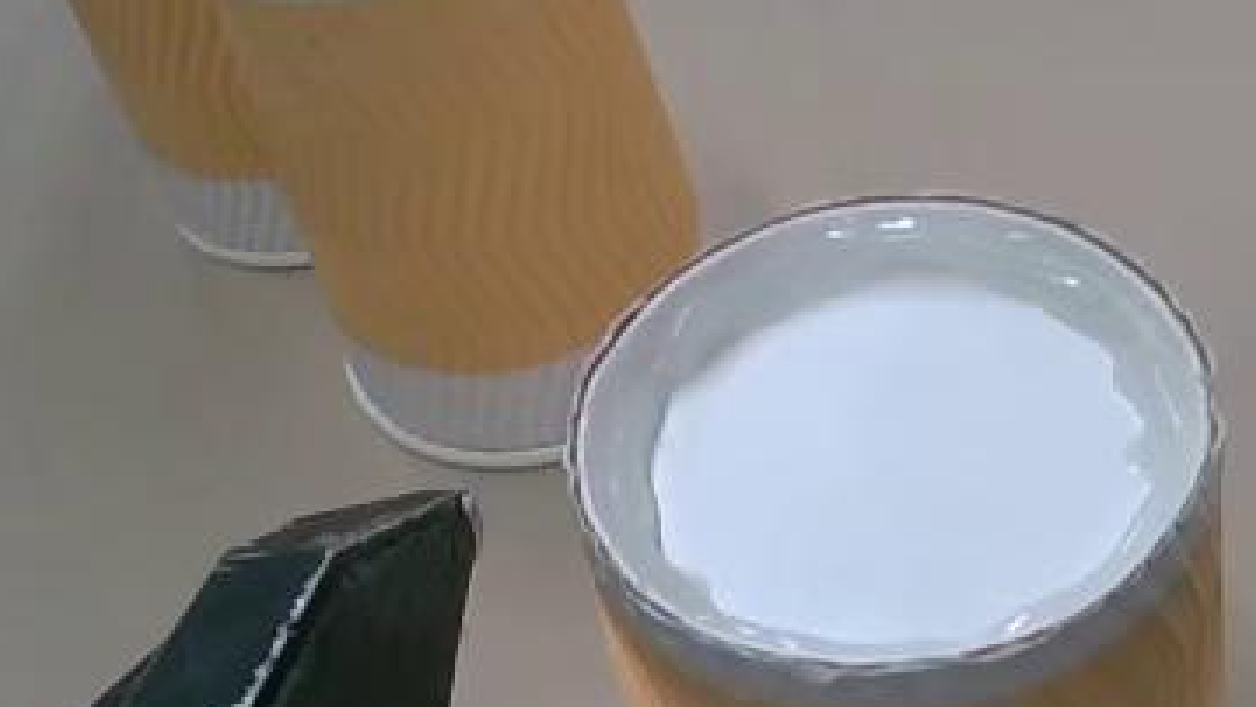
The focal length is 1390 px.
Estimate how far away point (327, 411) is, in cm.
24.4
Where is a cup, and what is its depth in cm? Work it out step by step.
Location: (900, 449)
Edges: (617, 678), (1218, 648)
Span in the image = √((1218 − 617)² + (678 − 648)²) = 602 px
Real span ≈ 5.4 cm
Distance = focal length × real span ÷ span in the image = 1390 × 5.4 ÷ 602 = 12.5 cm
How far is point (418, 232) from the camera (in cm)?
20.3
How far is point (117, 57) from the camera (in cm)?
24.7
